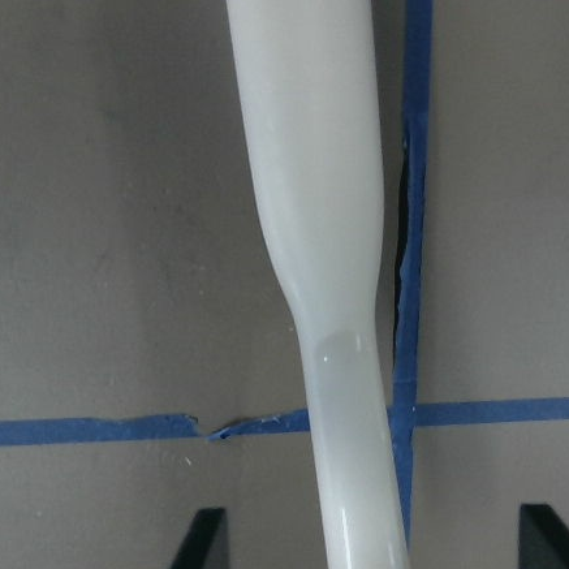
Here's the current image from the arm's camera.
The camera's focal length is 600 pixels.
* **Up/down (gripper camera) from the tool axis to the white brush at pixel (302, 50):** Up
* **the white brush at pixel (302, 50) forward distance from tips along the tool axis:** 1.2 cm
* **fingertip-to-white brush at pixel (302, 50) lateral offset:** 1.9 cm to the left
